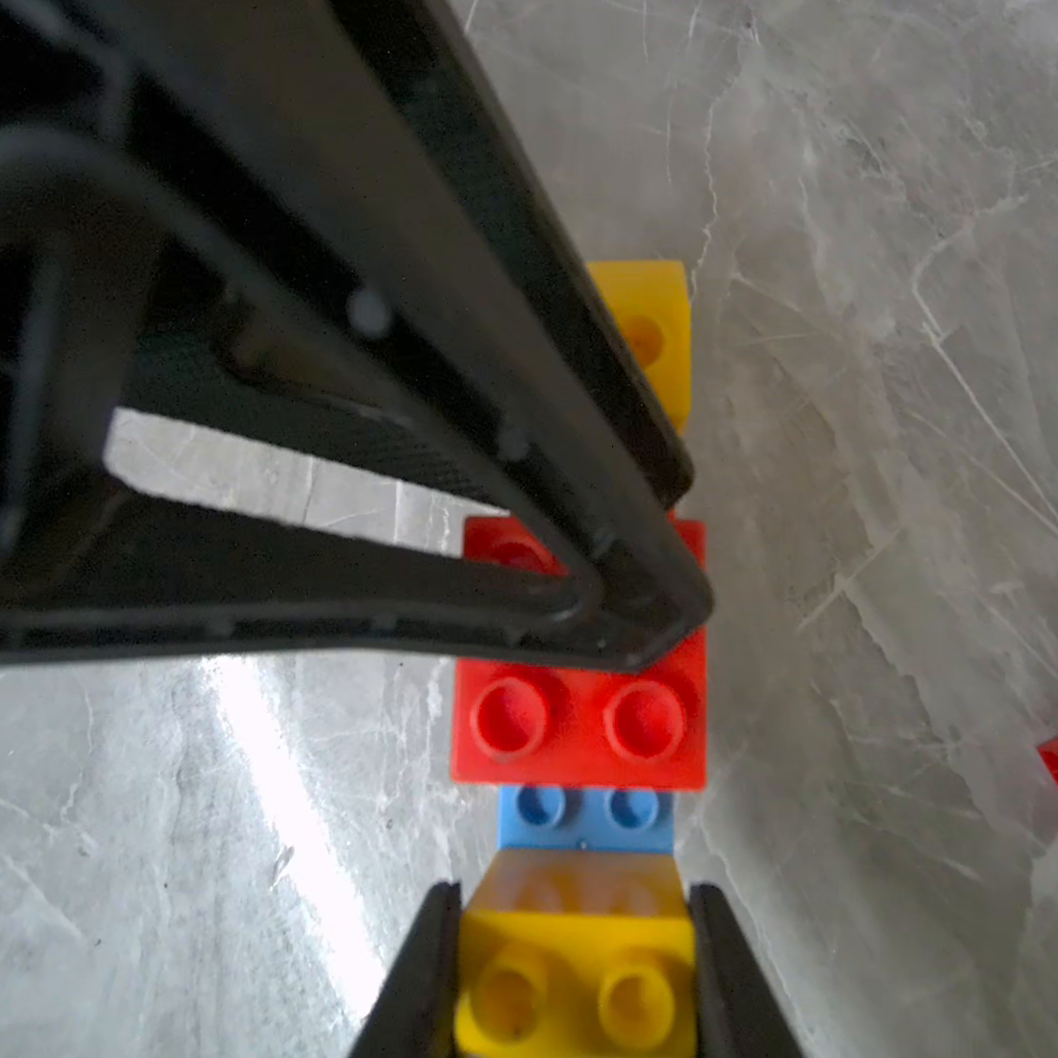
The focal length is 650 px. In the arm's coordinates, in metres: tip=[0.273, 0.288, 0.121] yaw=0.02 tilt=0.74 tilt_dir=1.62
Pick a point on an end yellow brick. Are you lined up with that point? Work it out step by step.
End yellow brick: at (572, 988)
Spot straight below the gripper: (582, 925)
Offset right in the image ~ 0.000 m
Offset up in the image ~ -0.002 m
Image right, in the arm's axes = (cos(yaw), sin(yaw)) = (cos(0.02), sin(0.02)) = (1.000, 0.020)
Image up, in the arm's axes = (-sin(yaw), cos(yaw)) = (-0.020, 1.000)
Move = offset right * image right + offset up * image up = 0.000 * (1.000, 0.020) + (-0.002) * (-0.020, 1.000) = (0.000, -0.002) m
Target = tip + move = (0.273, 0.288) + (0.000, -0.002) = (0.273, 0.286) m
Distance to move = sqrt(0.000**2 + (-0.002)**2) = 0.002 m
Lined up (within 0.02 m)? 0.002 < 0.02, so yes
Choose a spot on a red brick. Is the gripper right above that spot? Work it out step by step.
Red brick: at (578, 725)
Spot straight below the gripper: (582, 925)
Offset right in the image ~ 0.001 m
Offset up in the image ~ 0.026 m
Image right, in the arm's axes = (cos(yaw), sin(yaw)) = (cos(0.02), sin(0.02)) = (1.000, 0.020)
Image up, in the arm's axes = (-sin(yaw), cos(yaw)) = (-0.020, 1.000)
Move = offset right * image right + offset up * image up = 0.001 * (1.000, 0.020) + 0.026 * (-0.020, 1.000) = (0.000, 0.026) m
Target = tip + move = (0.273, 0.288) + (0.000, 0.026) = (0.273, 0.314) m
Distance to move = sqrt(0.000**2 + 0.026**2) = 0.026 m
Lined up (within 0.02 m)? 0.026 >= 0.02, so no
